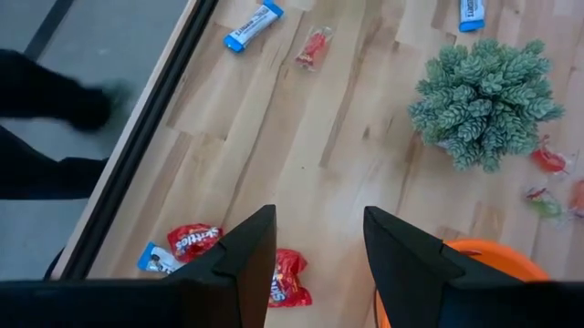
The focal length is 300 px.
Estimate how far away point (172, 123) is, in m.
0.409
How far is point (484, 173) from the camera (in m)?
0.407
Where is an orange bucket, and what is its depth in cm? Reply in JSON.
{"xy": [497, 255], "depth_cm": 26.3}
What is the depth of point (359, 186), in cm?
40.0
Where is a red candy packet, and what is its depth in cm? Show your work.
Location: (288, 294)
Edge pixels: (290, 250), (290, 306)
Apparent size = 306 - 250 = 56 px
Actual size ≈ 6.7 cm
Depth = focal length · actual size / apparent size = 300 · 6.7 / 56 = 35.9 cm
